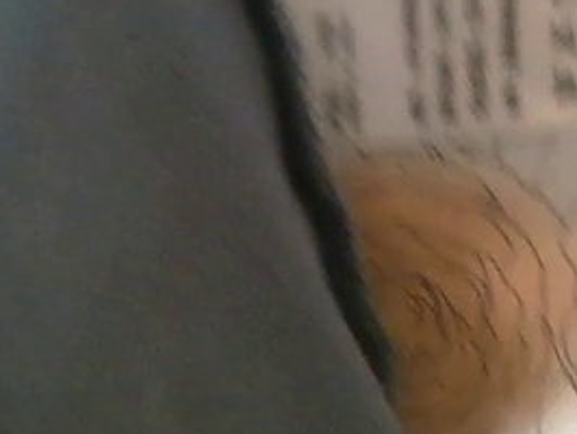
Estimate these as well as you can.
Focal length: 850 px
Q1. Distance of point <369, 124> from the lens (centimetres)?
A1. 9.4

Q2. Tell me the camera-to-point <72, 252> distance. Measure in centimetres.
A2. 10.0

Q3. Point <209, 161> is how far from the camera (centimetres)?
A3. 9.5

